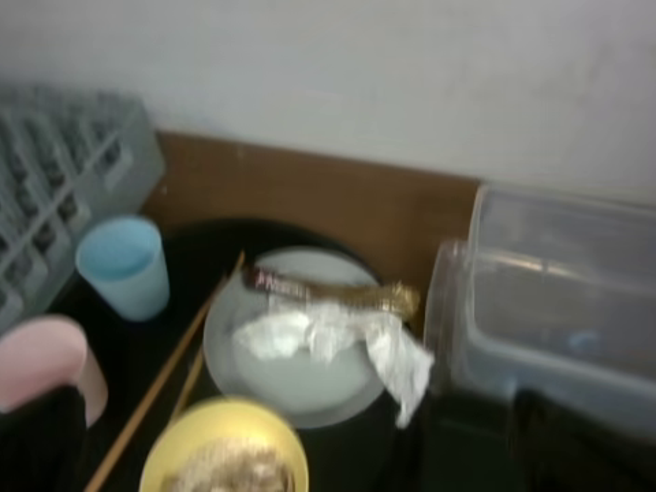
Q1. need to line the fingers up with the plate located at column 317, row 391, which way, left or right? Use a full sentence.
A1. Aligning the TCP with the plate located at column 317, row 391 requires a shift to the right.

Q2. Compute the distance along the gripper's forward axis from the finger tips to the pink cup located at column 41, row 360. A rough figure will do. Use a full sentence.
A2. Along where the gripper points, the separation between its tips and the pink cup located at column 41, row 360 is 22 cm.

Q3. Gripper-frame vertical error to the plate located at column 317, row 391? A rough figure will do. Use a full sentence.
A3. The up/down offset of the plate located at column 317, row 391 from the tool axis, in the tool frame, is 22 cm down.

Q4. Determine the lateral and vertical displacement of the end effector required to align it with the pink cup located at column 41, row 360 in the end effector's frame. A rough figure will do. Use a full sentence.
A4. The alignment correction needed for the pink cup located at column 41, row 360 in gripper coordinates is 21 cm left and 16 cm down.

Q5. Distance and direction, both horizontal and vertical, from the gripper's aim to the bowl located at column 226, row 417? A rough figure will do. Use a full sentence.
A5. In its own frame, the gripper should go toward the bowl located at column 226, row 417 by 6 cm left and 21 cm down.

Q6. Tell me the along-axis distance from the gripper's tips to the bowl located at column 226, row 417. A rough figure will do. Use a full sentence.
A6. Looking down the gripper's axis, the fingertips are behind the bowl located at column 226, row 417 by 20 cm.

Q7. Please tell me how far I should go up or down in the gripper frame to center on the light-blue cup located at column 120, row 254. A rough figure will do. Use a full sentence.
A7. The up/down offset of the light-blue cup located at column 120, row 254 from the tool axis, in the gripper frame, is 12 cm down.

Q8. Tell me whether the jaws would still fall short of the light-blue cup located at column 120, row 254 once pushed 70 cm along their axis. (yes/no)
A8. no

